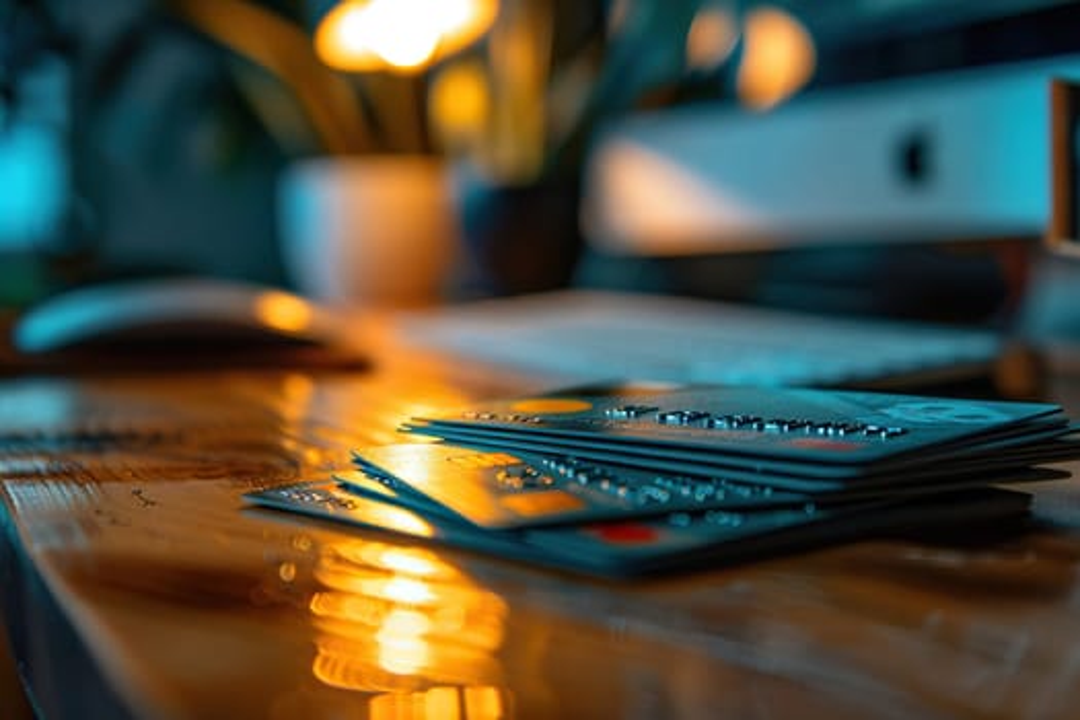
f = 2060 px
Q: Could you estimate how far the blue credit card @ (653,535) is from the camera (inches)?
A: 9.3 inches
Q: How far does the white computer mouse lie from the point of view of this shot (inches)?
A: 22.7 inches
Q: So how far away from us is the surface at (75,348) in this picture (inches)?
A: 22.5 inches
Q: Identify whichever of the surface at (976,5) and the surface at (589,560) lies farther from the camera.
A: The surface at (976,5)
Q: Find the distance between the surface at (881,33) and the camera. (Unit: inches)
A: 29.6 inches
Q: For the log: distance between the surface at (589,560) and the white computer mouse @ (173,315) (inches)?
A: 14.4 inches
